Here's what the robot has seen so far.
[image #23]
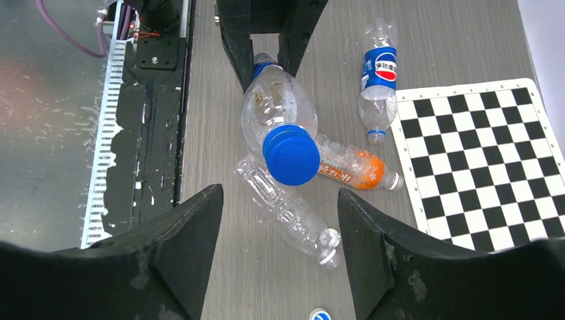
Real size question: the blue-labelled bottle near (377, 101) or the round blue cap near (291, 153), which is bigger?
the blue-labelled bottle
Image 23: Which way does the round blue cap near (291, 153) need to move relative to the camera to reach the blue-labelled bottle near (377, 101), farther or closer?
farther
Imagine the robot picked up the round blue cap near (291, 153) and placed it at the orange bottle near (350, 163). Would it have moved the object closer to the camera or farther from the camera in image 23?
farther
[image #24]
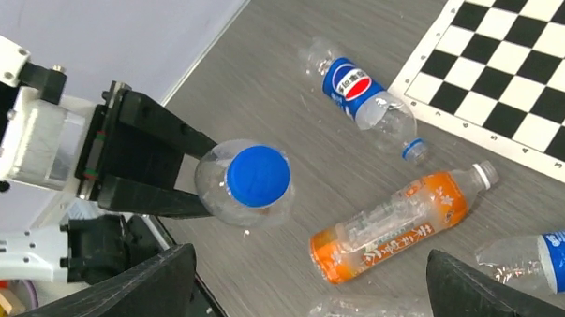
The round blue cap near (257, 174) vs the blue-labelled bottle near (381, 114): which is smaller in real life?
the round blue cap
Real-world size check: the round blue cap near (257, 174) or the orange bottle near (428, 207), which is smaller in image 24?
the round blue cap
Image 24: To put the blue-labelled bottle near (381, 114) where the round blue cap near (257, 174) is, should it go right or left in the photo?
left
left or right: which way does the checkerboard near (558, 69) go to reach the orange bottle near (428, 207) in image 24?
left
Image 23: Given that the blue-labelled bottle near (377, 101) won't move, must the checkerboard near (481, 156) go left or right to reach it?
left
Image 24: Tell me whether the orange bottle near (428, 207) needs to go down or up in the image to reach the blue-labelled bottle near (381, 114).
up
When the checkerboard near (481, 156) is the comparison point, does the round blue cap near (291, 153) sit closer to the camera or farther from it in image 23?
closer
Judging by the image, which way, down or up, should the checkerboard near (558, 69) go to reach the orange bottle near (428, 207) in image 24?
down
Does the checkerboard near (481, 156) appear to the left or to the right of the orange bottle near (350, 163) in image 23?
right
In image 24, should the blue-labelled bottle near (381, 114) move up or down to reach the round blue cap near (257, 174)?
down
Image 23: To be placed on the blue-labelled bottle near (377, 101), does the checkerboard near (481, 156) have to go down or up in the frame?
up
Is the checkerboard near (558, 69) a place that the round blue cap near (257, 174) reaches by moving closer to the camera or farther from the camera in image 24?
farther
